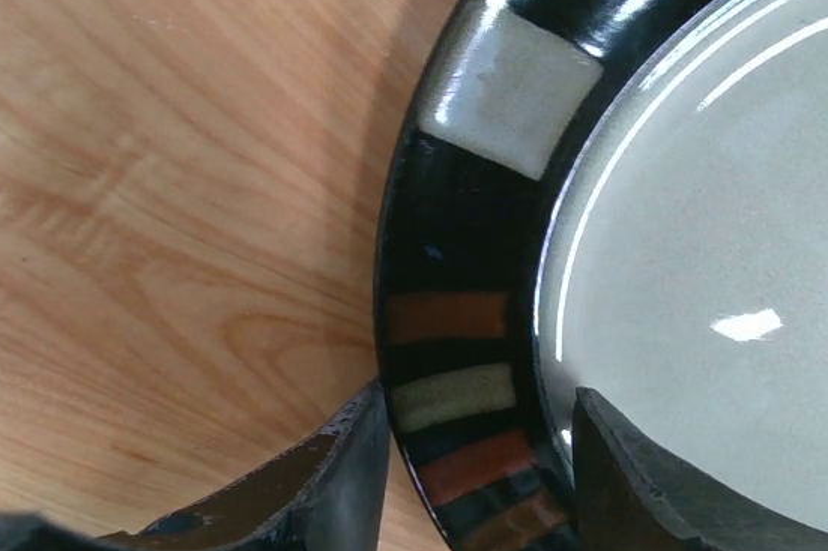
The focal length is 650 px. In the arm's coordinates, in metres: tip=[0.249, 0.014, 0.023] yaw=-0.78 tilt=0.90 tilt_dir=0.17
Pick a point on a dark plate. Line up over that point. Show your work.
Dark plate: pixel (604, 3)
Where the gripper would land: (485, 397)
Gap right in the image ≈ 0.011 m
Gap up in the image ≈ 0.083 m
Image right, in the arm's axes = (cos(yaw), sin(yaw)) = (cos(-0.78), sin(-0.78)) = (0.711, -0.703)
Image up, in the arm's axes = (-sin(yaw), cos(yaw)) = (0.703, 0.711)
Move = gap right * image right + gap up * image up = 0.011 * (0.711, -0.703) + 0.083 * (0.703, 0.711) = (0.066, 0.051) m
Target = tip + move = (0.249, 0.014) + (0.066, 0.051) = (0.315, 0.065) m
Length of the move = sqrt(0.066^2 + 0.051^2) = 0.083 m
Already lined up (within 0.02 m)? 0.083 >= 0.02, so no
